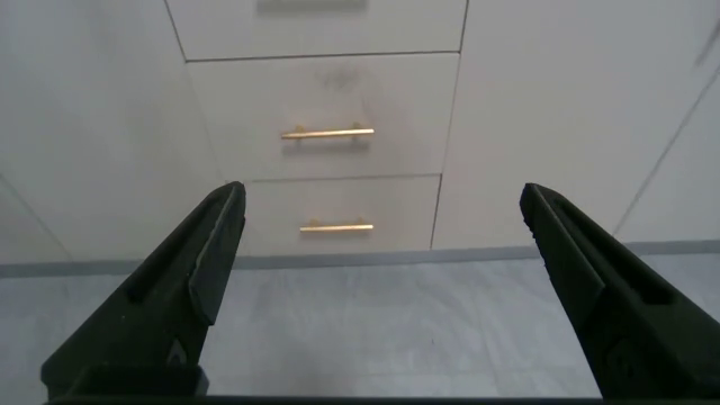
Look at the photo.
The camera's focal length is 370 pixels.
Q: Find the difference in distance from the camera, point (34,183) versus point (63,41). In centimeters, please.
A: by 17cm
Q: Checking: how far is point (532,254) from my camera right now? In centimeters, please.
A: Around 83cm.
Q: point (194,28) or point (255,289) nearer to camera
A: The closer one is point (194,28).
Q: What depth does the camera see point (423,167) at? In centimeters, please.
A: Close to 64cm.
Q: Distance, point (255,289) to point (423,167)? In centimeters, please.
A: 44cm
